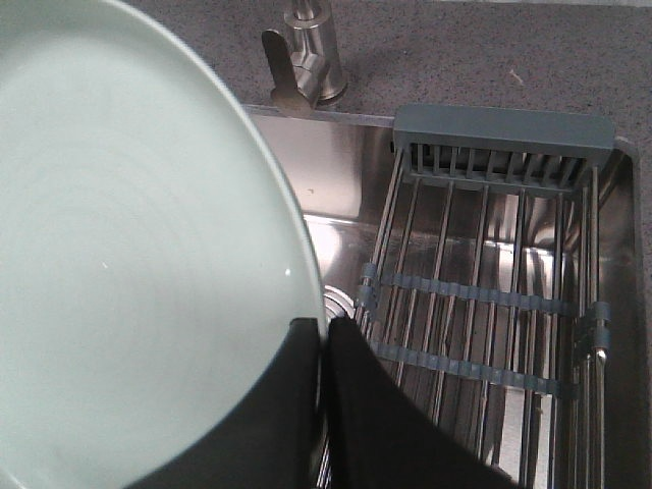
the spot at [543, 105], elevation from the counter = 0.000 m
